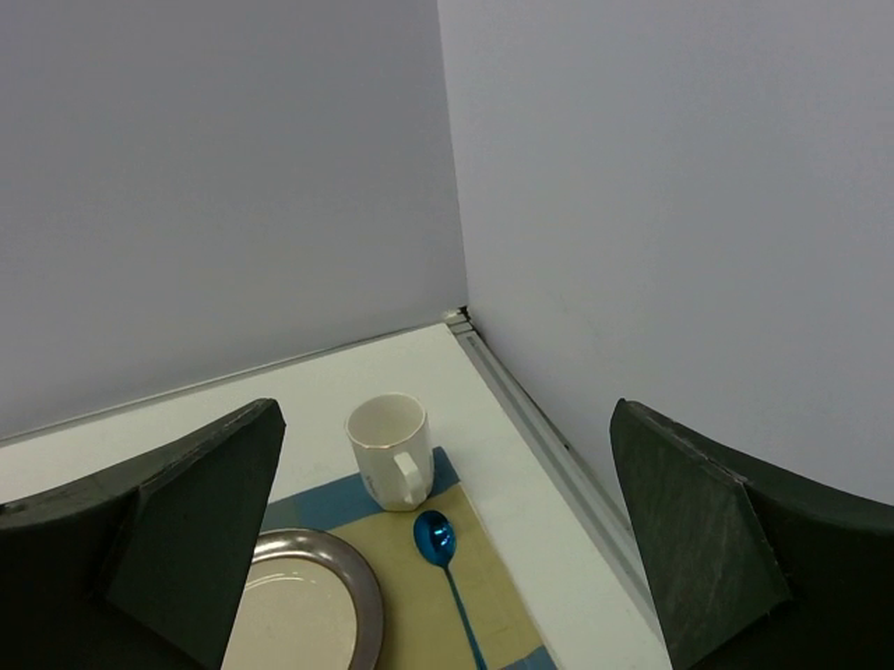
> Compared with 6 cm, is the white mug at pixel x=386, y=429 narrower?
(a) Yes (b) No
b
> where is the blue spoon at pixel x=433, y=531 relative to the mug handle at pixel x=414, y=487 in camera left/right, up/down, forward/back terms?
(a) 1.8 cm right, then 5.0 cm up, then 2.3 cm forward (b) 1.8 cm right, then 5.0 cm down, then 2.3 cm forward
b
> In the wrist camera image, which vertical direction is the white mug at pixel x=386, y=429 from the blue spoon at pixel x=433, y=531? Choose down or up.
(a) down (b) up
b
